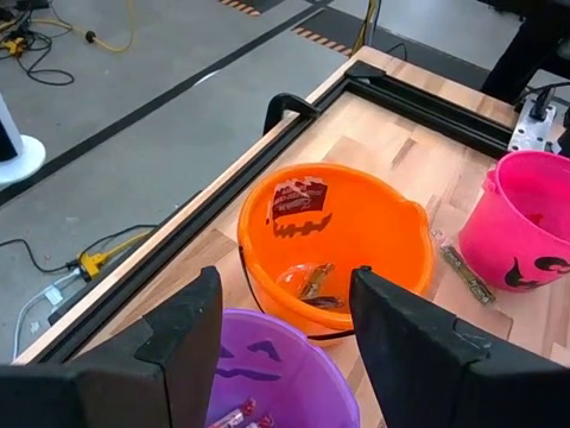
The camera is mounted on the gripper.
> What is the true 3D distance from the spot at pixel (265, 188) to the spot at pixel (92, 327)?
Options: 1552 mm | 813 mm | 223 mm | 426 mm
223 mm
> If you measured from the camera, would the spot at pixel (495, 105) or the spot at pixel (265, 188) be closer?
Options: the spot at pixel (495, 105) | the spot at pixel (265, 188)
the spot at pixel (265, 188)
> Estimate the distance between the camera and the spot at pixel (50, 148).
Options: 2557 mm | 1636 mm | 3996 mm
1636 mm
